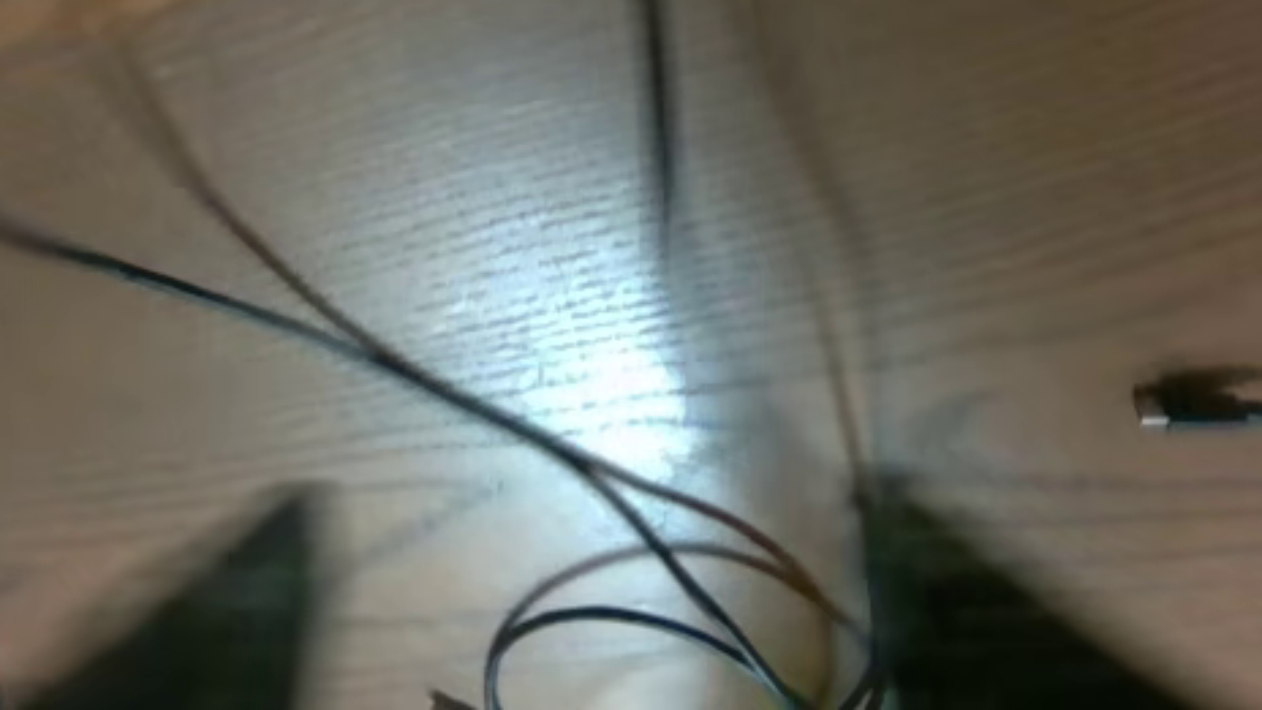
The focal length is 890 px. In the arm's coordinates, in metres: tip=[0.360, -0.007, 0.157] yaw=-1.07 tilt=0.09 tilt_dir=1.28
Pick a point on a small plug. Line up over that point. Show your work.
Small plug: at (1184, 401)
Where the gripper would land: (610, 151)
Offset right in the image ≈ 0.179 m
Offset up in the image ≈ -0.076 m
Image right, in the arm's axes = (cos(yaw), sin(yaw)) = (cos(-1.07), sin(-1.07)) = (0.480, -0.877)
Image up, in the arm's axes = (-sin(yaw), cos(yaw)) = (0.877, 0.480)
Move = offset right × image right + offset up × image up = 0.179 × (0.480, -0.877) + (-0.076) × (0.877, 0.480) = (0.019, -0.193) m
New position = tip + move = (0.360, -0.007) + (0.019, -0.193) = (0.379, -0.200) m
Length of the move = √(0.019² + (-0.193)²) = 0.194 m
Already lined up (within 0.02 m)? 0.194 ≥ 0.02, so no
